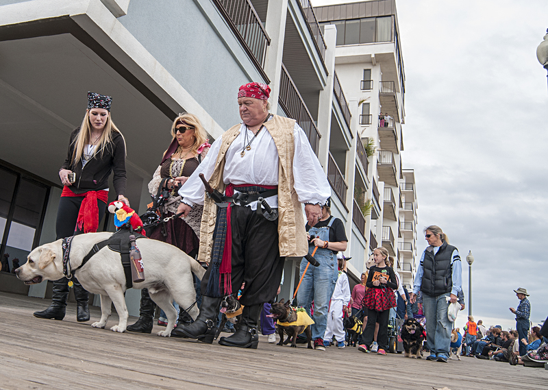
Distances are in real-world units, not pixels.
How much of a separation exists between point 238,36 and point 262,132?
4.98m

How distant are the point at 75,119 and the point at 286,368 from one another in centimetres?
697

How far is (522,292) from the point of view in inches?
541

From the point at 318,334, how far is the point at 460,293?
2510 mm

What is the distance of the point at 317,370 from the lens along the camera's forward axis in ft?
8.50

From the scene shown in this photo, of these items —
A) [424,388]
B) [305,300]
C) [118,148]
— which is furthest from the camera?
[305,300]

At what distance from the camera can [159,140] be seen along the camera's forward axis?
338 inches

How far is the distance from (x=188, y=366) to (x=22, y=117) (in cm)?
744

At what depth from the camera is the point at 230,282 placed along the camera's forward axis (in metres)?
3.70

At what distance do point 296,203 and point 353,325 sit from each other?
8.73 m

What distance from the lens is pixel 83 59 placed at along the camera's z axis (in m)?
5.70

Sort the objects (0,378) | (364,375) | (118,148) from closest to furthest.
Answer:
1. (0,378)
2. (364,375)
3. (118,148)

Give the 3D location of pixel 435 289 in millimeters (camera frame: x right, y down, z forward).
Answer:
(2516, 1474, 7191)

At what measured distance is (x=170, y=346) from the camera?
2818 millimetres

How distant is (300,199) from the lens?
380 centimetres

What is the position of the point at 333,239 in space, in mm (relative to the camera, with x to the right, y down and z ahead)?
(840, 624, 6465)

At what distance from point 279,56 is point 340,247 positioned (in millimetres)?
6163

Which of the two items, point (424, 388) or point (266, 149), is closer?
point (424, 388)

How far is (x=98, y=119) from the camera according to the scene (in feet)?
14.7

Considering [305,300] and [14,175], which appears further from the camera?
[14,175]

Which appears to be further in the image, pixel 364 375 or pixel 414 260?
pixel 414 260

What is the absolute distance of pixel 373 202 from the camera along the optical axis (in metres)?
30.0

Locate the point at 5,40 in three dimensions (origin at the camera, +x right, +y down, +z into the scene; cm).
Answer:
(-314, -181, 538)
